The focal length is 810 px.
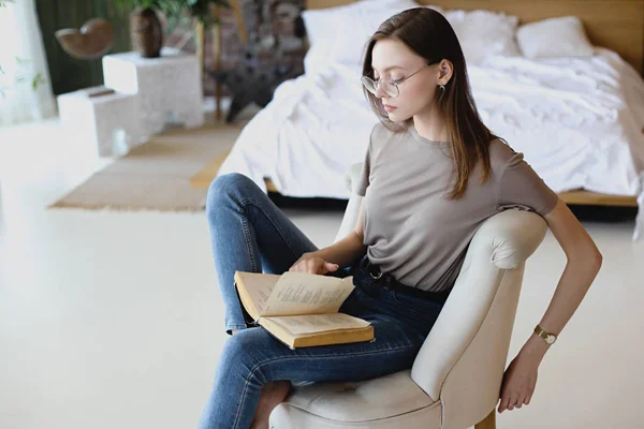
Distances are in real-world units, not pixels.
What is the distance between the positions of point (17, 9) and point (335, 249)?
168 inches

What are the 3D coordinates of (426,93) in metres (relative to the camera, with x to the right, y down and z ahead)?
(0.20, -0.24, 1.58)

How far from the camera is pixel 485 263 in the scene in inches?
57.8

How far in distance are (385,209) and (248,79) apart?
3.73 meters

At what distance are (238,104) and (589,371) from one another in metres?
3.55

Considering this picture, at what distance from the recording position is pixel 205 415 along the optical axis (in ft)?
4.83

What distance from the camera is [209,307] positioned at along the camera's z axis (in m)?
2.74

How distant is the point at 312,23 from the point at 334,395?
408 cm

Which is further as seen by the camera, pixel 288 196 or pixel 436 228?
pixel 288 196

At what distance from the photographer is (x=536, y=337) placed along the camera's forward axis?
5.18ft

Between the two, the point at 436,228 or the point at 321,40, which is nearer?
the point at 436,228

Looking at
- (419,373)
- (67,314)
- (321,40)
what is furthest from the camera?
(321,40)

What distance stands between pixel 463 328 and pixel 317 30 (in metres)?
4.00

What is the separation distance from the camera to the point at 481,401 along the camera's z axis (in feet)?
5.20

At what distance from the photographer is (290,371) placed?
1459 mm

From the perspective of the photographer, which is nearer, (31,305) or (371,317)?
(371,317)

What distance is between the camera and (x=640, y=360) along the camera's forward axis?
2.36 meters

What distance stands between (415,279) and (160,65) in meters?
3.75

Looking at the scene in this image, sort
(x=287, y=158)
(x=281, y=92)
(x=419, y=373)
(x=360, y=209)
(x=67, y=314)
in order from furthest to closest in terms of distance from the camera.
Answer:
(x=281, y=92) → (x=287, y=158) → (x=67, y=314) → (x=360, y=209) → (x=419, y=373)

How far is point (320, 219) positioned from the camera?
3.59 metres

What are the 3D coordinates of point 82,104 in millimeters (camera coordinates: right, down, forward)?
(-1369, -628, 4617)

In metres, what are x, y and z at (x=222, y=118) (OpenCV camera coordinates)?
(-0.69, -0.67, 5.62)

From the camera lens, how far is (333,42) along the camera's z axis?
189 inches
